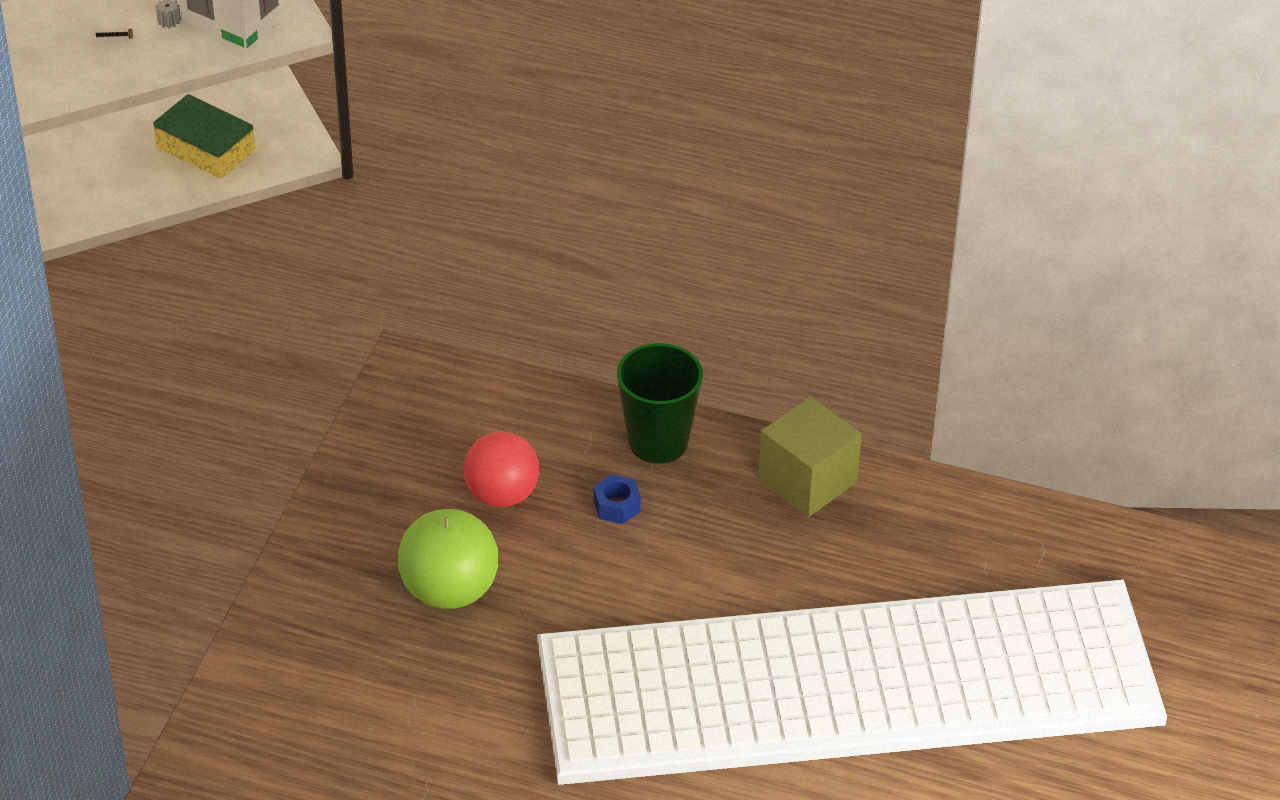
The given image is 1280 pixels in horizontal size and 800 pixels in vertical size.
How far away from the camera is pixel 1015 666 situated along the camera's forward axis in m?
2.297

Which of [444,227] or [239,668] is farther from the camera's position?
[444,227]

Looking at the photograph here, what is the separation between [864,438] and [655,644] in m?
1.232

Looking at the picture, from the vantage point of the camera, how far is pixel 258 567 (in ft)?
7.799

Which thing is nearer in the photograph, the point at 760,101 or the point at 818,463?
the point at 818,463

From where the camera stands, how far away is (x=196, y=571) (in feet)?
11.041

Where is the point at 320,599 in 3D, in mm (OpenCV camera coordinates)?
(-235, 146, 2356)

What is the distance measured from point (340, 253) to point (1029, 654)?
5.175 feet

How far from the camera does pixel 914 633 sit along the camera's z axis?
7.602 feet

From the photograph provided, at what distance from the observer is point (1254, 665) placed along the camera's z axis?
2.322 meters

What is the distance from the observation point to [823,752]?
2.250 metres

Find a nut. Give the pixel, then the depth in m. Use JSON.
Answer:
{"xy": [617, 490], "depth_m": 2.426}

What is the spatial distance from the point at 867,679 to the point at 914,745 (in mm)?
61

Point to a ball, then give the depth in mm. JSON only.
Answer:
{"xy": [501, 469], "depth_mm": 2383}

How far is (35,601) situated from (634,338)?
99.8 centimetres

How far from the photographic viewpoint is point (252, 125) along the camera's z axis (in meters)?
3.785

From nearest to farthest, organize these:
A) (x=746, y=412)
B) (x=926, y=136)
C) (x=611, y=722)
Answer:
(x=611, y=722) < (x=746, y=412) < (x=926, y=136)

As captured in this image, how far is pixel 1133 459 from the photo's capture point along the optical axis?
133.40 inches

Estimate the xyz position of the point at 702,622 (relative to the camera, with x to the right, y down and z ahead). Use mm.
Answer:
(45, 161, 2326)
